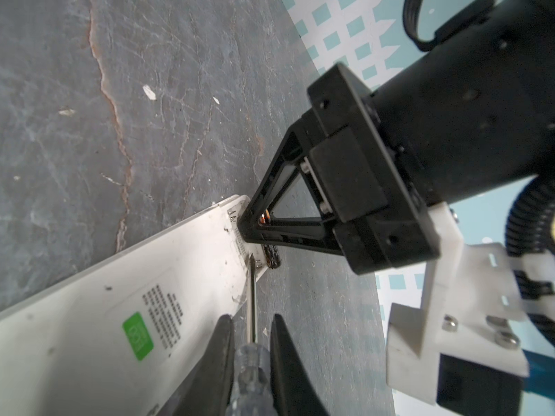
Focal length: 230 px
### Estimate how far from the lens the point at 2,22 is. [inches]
About 2.8 inches from the camera.

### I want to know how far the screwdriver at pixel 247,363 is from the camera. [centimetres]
I'd estimate 7.1 centimetres.

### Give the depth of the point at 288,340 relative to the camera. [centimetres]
Roughly 7.8 centimetres.

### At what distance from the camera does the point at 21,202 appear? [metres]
Close to 0.070 metres.

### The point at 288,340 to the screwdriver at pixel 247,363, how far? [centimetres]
~1.4 centimetres

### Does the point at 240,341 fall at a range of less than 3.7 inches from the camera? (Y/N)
N

